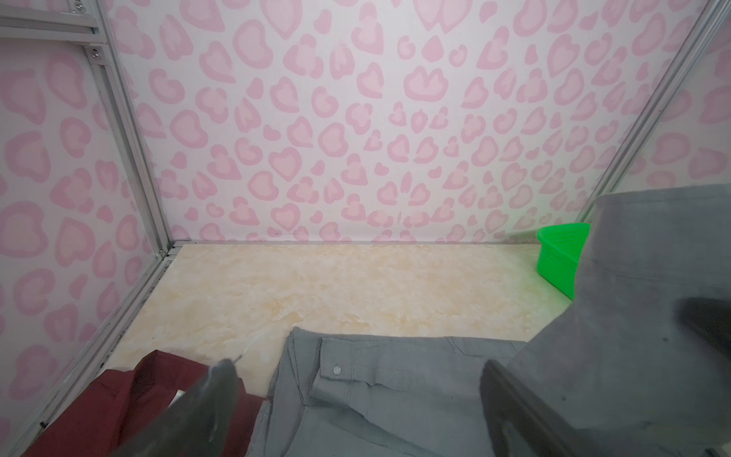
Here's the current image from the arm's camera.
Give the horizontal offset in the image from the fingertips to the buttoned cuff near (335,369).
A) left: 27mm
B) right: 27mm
A
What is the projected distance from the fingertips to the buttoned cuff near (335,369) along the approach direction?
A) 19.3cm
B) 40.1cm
A
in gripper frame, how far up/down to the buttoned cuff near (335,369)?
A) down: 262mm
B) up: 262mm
A
